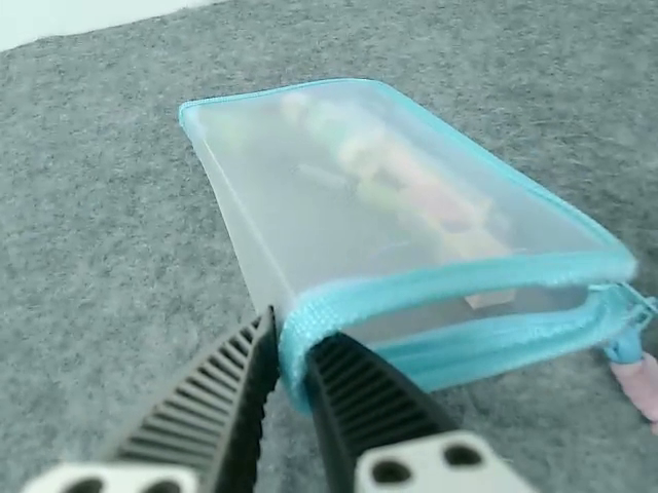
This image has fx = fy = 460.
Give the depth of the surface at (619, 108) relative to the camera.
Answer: 0.271 m.
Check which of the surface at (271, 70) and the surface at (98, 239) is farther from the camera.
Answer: The surface at (271, 70).
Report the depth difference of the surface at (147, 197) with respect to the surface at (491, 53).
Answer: -0.047 m.
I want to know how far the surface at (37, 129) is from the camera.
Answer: 0.304 m.
